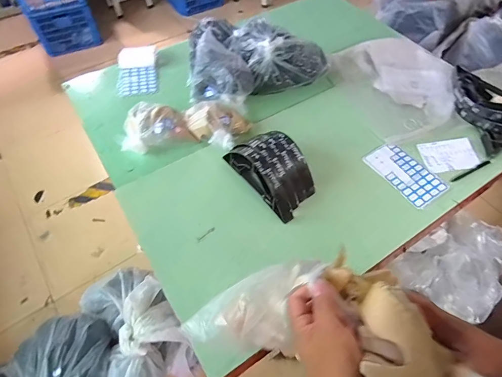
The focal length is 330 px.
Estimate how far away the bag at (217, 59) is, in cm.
106.6
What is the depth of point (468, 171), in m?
0.907
